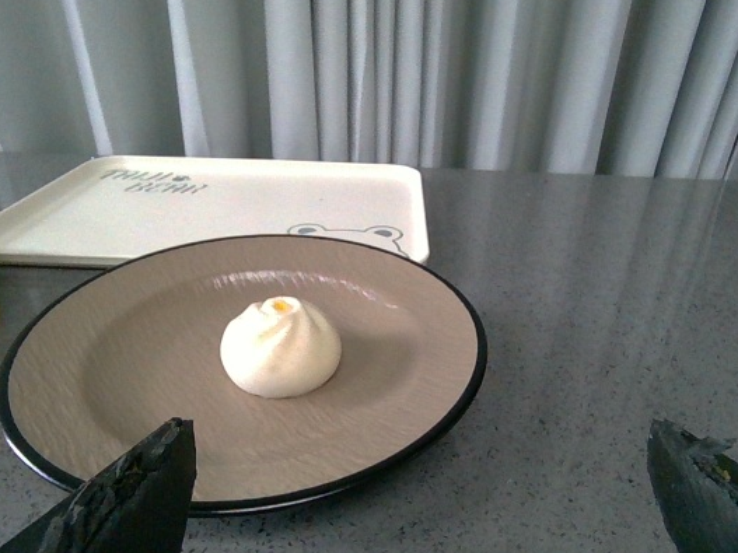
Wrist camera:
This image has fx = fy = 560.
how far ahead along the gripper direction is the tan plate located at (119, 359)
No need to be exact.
6 inches
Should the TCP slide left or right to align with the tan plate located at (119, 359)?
Left
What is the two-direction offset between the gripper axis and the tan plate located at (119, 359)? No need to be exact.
5 inches left and 4 inches down
